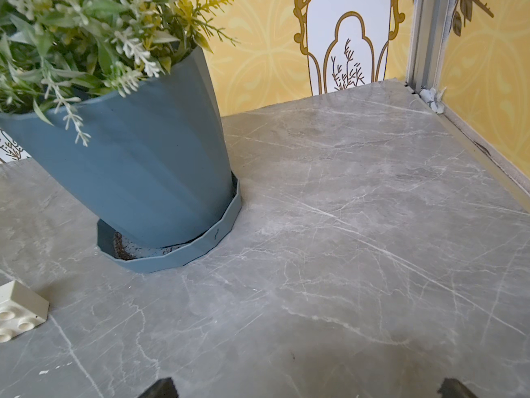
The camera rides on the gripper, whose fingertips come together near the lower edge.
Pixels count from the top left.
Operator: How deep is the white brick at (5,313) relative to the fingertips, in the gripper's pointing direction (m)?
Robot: Roughly 0.094m
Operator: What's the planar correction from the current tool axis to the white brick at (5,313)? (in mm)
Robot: Left: 221mm, down: 50mm
